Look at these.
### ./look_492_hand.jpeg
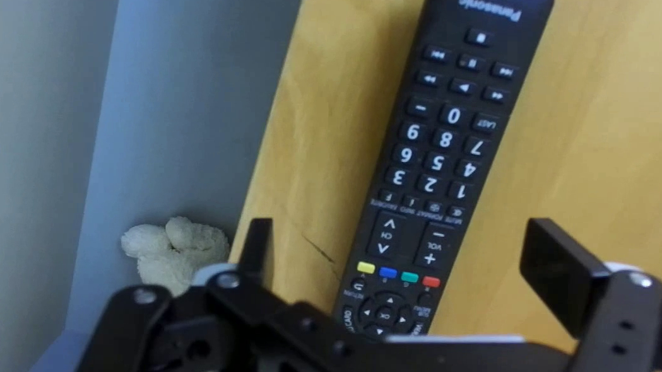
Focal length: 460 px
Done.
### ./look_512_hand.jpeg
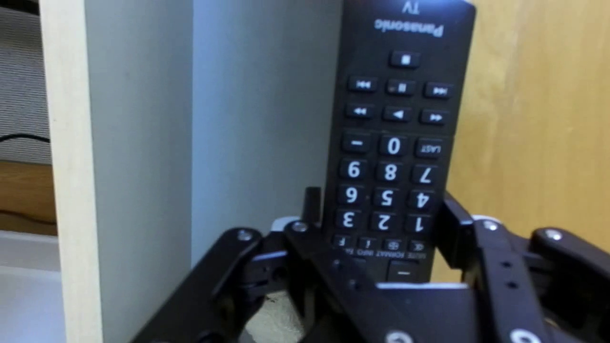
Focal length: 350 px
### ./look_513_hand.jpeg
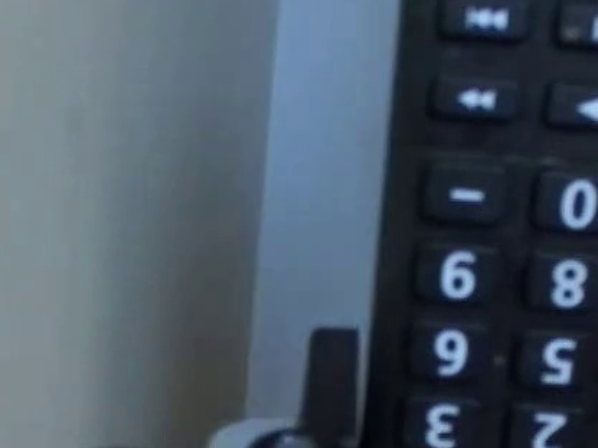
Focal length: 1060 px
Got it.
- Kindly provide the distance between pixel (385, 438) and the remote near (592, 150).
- 48mm.
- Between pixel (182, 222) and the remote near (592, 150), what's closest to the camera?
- The remote near (592, 150).
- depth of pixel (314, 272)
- 311mm.
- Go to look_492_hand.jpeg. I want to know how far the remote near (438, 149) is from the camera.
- 205mm.
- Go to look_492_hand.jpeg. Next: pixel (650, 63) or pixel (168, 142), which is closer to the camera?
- Pixel (650, 63).
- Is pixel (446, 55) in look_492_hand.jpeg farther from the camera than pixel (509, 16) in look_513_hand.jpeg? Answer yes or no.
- Yes.
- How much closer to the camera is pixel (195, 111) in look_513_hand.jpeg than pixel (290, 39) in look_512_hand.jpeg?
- 145mm.
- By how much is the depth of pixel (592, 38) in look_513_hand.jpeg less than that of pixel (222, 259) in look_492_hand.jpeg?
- 342mm.
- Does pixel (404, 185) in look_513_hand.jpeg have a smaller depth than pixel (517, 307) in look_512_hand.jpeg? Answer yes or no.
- No.
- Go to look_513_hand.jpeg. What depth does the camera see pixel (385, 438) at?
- 146mm.
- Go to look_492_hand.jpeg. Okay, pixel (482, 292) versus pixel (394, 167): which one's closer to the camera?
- Pixel (394, 167).
